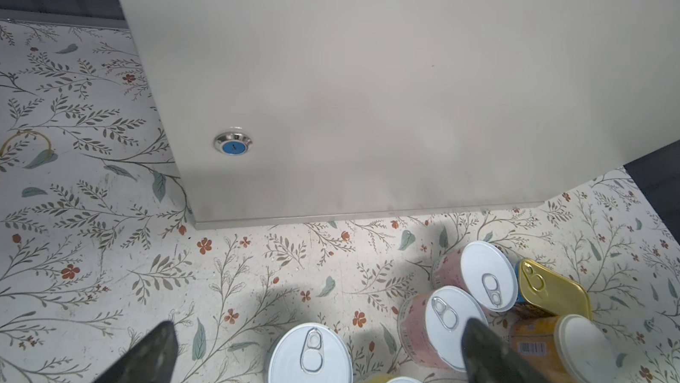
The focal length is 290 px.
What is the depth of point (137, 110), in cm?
38.9
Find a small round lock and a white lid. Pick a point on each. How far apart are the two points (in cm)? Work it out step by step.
Small round lock: at (233, 143), depth ~ 20.1 cm
White lid: at (310, 366), depth ~ 25.4 cm
Gap in the image plane ~ 18.6 cm
Depth gap = 25.4 - 20.1 = 5.3 cm
Straight-line distance = sqrt(gap in the image plane**2 + depth gap**2) = sqrt(18.6**2 + 5.3**2) = 19.3 cm
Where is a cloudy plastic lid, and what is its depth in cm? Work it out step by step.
Position in the image: (452, 307)
Edge pixels: (437, 353), (466, 292)
Size in pixels = sqrt((466 - 437)**2 + (353 - 292)**2) = 68 px
Physical size ~ 7.1 cm
Depth = focal length * physical size / size in pixels = 290 * 7.1 / 68 = 30.3 cm
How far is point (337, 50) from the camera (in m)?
0.150
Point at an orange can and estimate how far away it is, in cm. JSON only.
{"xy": [561, 344], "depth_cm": 30.8}
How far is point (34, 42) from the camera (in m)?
0.396
